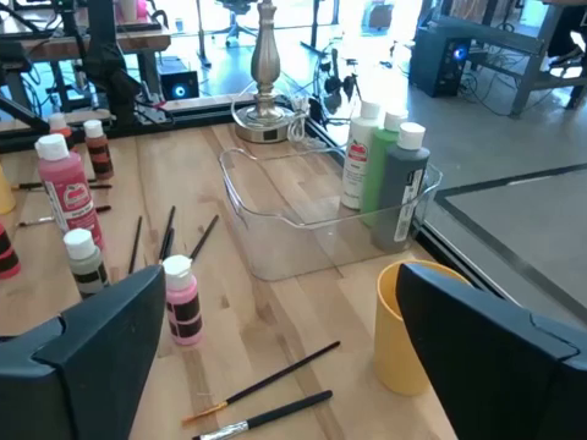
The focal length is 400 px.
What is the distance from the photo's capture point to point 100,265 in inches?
15.85

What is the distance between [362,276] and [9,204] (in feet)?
1.776

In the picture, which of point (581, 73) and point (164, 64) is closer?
point (164, 64)

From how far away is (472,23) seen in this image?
3.399 m

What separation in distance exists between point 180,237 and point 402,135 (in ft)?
1.040

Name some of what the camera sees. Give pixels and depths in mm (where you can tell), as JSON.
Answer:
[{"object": "orange cup", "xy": [393, 347], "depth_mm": 346}, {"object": "clear plastic box", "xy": [317, 202]}]

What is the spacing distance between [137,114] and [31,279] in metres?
0.472

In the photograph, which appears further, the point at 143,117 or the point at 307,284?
the point at 143,117

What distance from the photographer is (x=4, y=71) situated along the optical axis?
531 millimetres

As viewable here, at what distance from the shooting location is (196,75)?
2.554 meters

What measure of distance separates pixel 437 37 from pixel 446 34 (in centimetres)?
8.9

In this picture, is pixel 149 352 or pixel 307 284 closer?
pixel 149 352

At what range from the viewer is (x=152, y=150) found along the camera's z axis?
75.8 cm

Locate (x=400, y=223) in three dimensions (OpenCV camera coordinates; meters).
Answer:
(0.131, 0.004, 0.511)

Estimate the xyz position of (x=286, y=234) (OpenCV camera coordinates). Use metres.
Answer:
(-0.009, 0.016, 0.462)

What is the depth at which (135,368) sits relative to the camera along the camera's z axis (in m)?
0.082

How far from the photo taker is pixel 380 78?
12.911ft

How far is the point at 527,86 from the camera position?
3104 millimetres
